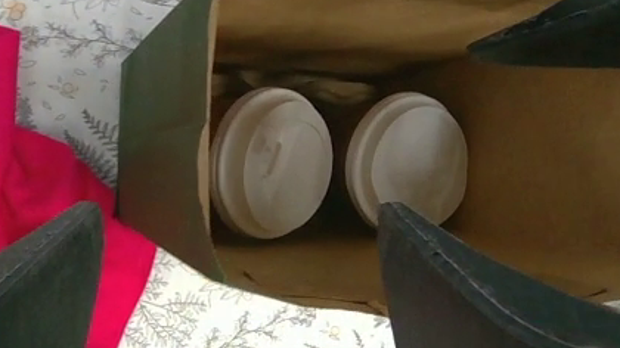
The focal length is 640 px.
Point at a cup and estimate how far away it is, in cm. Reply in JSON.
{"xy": [273, 137], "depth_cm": 36.1}
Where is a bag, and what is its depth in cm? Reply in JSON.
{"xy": [577, 204], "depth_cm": 31.9}
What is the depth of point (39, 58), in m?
0.445
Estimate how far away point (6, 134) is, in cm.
41.4
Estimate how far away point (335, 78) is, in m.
0.458
